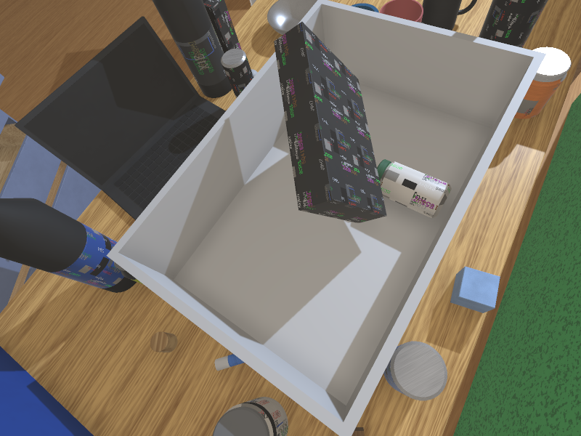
### which of the cube @ <475, 290> and the spot at pixel <289, 245> does the camera see from farther away
Reply in plain English.
The spot at pixel <289, 245> is further.

### Identify whichever of the cylinder @ <163, 342> and the box @ <327, 131> lies farther from the camera. Reply in plain English.
That would be the cylinder.

### So how far away from us is the jar @ <412, 188> in this picture, in inches? Reply in plain English.
The camera is 22.0 in from the jar @ <412, 188>.

### How much is the distance from the box @ <327, 131> to the cylinder @ <163, 342>, in inches? Reply in plain English.
Looks like 17.0 in.

### Along the viewing direction, how far away is the spot at pixel <81, 233>, in inches? Reply in plain English.
Its depth is about 20.2 in.

